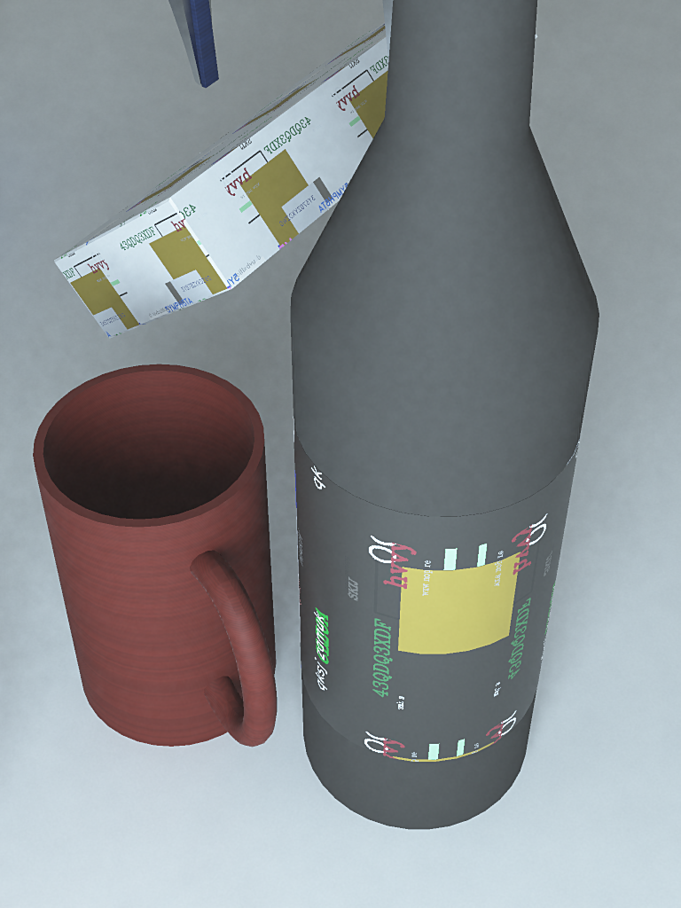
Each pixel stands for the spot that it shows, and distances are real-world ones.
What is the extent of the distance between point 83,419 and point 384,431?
145 millimetres

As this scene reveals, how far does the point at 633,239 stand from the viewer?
26.59 inches

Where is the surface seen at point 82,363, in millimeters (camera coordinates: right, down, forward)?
(-112, -39, 613)

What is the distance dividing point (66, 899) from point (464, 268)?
0.808 feet

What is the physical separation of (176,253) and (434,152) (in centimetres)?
19.1

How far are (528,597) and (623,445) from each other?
0.206m

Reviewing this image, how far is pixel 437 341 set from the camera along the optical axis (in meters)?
0.317

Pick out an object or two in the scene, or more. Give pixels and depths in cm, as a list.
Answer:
- box (235, 196): 47.6 cm

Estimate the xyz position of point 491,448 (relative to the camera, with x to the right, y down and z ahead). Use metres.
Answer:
(0.036, -0.001, 0.334)

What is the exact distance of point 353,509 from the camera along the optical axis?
1.173 feet

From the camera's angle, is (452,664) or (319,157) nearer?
(452,664)

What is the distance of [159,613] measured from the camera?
0.427 meters

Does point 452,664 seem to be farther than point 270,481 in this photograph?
No

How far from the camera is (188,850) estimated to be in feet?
1.478

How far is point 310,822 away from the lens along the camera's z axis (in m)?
0.458

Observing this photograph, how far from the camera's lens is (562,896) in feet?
1.443

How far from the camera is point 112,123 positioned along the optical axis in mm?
745

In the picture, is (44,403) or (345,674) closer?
(345,674)
